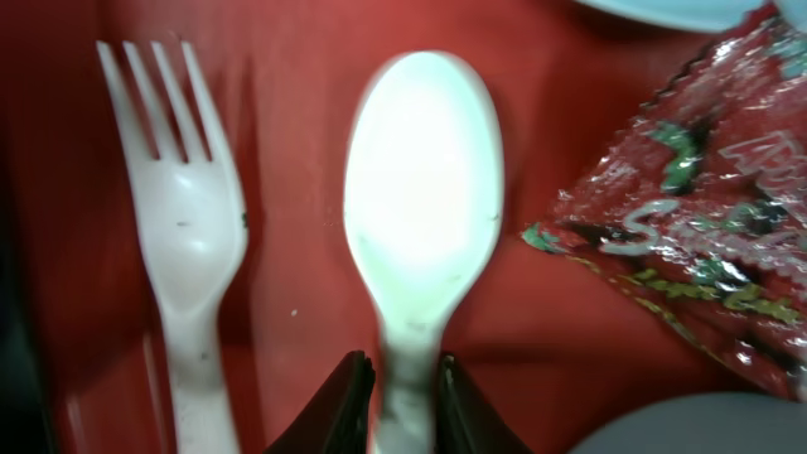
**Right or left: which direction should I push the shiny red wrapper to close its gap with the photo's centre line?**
left

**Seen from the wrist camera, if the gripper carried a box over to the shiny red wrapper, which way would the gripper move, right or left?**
right

